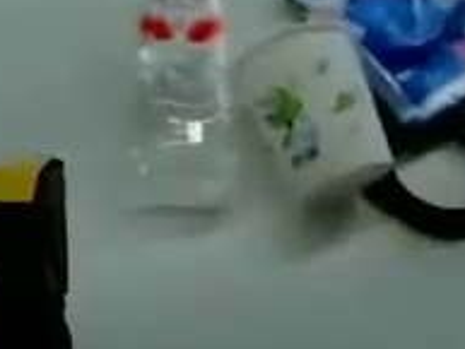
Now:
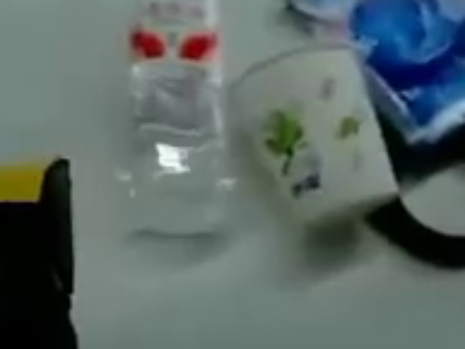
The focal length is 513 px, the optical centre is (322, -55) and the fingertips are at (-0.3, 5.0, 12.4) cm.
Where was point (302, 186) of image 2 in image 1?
[302, 157]
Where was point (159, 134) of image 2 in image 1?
[169, 109]
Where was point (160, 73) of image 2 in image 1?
[168, 54]
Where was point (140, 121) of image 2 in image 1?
[150, 98]
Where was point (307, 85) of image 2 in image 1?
[305, 63]
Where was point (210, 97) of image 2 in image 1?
[215, 76]
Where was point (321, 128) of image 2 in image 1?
[319, 103]
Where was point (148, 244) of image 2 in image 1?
[154, 219]
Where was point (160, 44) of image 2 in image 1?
[168, 28]
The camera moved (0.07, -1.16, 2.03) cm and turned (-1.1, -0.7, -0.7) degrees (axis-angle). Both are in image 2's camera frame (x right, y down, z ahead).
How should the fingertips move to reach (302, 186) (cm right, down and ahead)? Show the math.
In image 1: (302, 157)
Lens distortion: too large to triangulate
Estimated depth: about 21.1 cm
Right of the camera: about -0.9 cm
Down from the camera: about 10.7 cm
From the fingertips = (right, down, depth) - fingertips = (-0.9, 10.7, 21.1) - (-0.3, 5.0, 12.4) = (-0.6, 5.7, 8.7) cm
Is that point where the fingertips would close? no
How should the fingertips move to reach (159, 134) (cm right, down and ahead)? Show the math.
In image 1: (169, 109)
Lens distortion: too large to triangulate
Estimated depth: about 20.5 cm
Right of the camera: about -7.1 cm
Down from the camera: about 8.3 cm
From the fingertips = (right, down, depth) - fingertips = (-7.1, 8.3, 20.5) - (-0.3, 5.0, 12.4) = (-6.8, 3.3, 8.1) cm
Is that point where the fingertips would close? no
